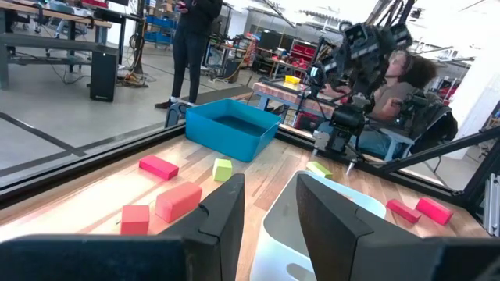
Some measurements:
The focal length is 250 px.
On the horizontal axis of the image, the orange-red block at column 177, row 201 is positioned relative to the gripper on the left.
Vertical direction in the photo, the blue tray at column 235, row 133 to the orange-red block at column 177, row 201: down.
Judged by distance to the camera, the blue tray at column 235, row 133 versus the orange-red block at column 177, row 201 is farther.
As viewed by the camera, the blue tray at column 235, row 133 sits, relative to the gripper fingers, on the left.
